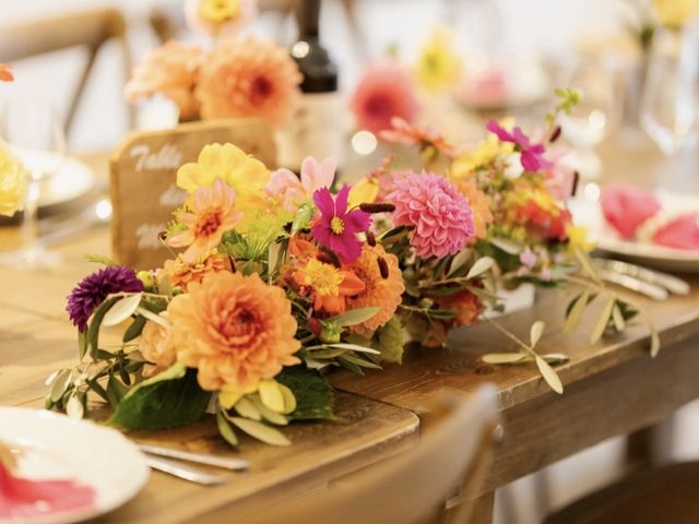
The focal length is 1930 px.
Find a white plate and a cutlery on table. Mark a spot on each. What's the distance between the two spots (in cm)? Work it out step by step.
White plate: at (60, 179), depth: about 325.1 cm
Cutlery on table: at (196, 457), depth: about 214.2 cm
Difference in the image plane: about 47.6 cm
Depth difference = 325.1 - 214.2 = 110.9 cm
Distance = sqrt(difference in the image plane^2 + depth difference^2) = sqrt(47.6^2 + 110.9^2) = 120.7 cm
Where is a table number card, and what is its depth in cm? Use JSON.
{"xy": [158, 179], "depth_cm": 266.4}
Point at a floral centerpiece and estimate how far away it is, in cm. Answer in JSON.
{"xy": [327, 278], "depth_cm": 226.6}
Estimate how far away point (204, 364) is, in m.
2.157
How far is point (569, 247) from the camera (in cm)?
265.4
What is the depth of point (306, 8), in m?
3.159
